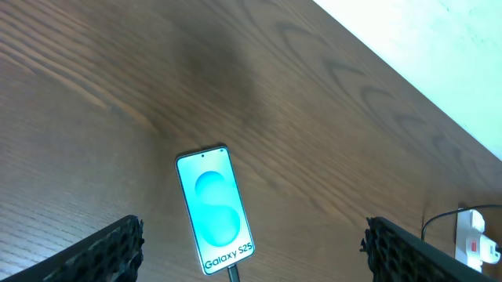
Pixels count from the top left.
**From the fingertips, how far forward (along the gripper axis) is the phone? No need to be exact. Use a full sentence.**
Counting only the direction the gripper points, the phone is ahead of the jaw tips by 7 in.

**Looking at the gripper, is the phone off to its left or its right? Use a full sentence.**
Horizontally, the phone is offset from the gripper to the left.

